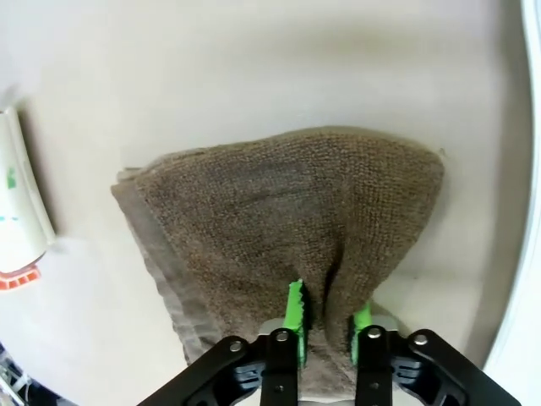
**distance point (374, 373) and point (24, 182)
[A] 8.9 inches
[B] 5.6 inches**
A

**What is the true 3D distance from point (94, 340) to point (106, 362)?
[A] 1.3 inches
[B] 0.7 inches**
A

**What distance separates point (316, 363) from the camera?
[A] 10.6 inches
[B] 6.3 inches
[C] 3.7 inches
[D] 2.2 inches**
B

**distance from camera to point (374, 373)?
[A] 5.8 inches
[B] 3.1 inches**
B

**From the camera's point of view, how much farther is point (94, 340) than point (342, 111)?
[A] 2.3 inches
[B] 5.1 inches
[C] 7.6 inches
[D] 3.4 inches**
B

**camera to point (24, 182) distance pls
[A] 6.5 inches
[B] 9.5 inches**
A

**Quick one: point (106, 362) or point (119, 134), which is farther out from the camera?
[A] point (119, 134)
[B] point (106, 362)**
B

